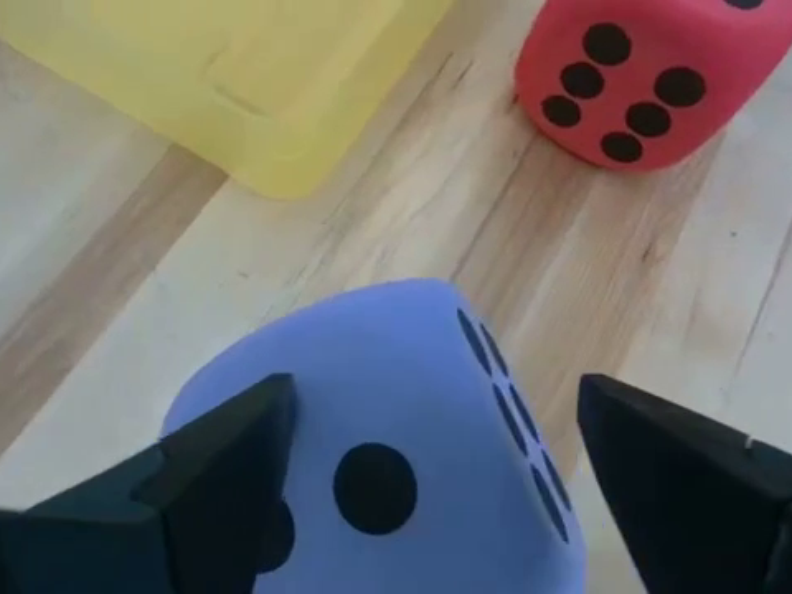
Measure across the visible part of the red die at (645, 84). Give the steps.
Actual size ≈ 8.6 cm
Edges: (517, 84), (759, 84)
Apparent size = 759 - 517 = 242 px
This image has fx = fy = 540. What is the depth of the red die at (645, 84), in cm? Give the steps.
Distance from the camera = focal length * actual size / apparent size = 540 * 8.6 / 242 = 19.2 cm
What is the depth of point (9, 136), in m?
0.210
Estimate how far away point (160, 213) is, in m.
0.209
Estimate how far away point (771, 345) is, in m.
0.226
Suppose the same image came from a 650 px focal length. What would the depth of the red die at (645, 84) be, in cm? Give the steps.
Distance from the camera = focal length * actual size / apparent size = 650 * 8.6 / 242 = 23.1 cm
